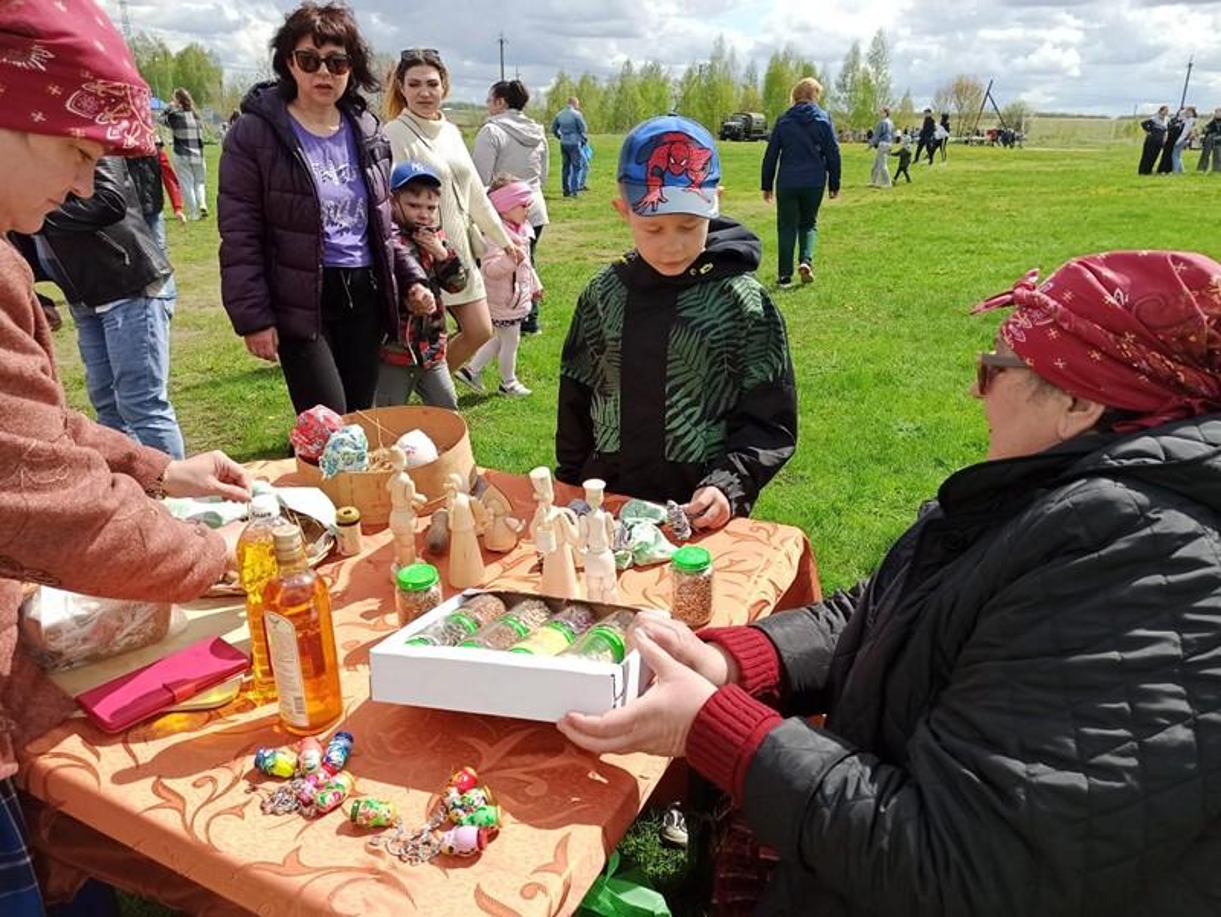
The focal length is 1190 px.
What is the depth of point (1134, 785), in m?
0.896
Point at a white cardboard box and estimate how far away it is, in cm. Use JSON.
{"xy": [498, 675], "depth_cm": 112.4}
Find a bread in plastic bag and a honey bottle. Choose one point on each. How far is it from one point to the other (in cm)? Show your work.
Bread in plastic bag: pixel (90, 626), depth: about 123.2 cm
Honey bottle: pixel (301, 640), depth: about 112.9 cm
Offset in the image plane: about 24.5 cm
Depth offset = 123.2 - 112.9 = 10.3 cm
Distance = sqrt(offset in the image plane^2 + depth offset^2) = sqrt(24.5^2 + 10.3^2) = 26.6 cm
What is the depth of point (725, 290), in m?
1.771
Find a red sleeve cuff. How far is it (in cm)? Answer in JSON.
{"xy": [728, 737], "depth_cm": 105.8}
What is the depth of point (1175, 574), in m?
0.913
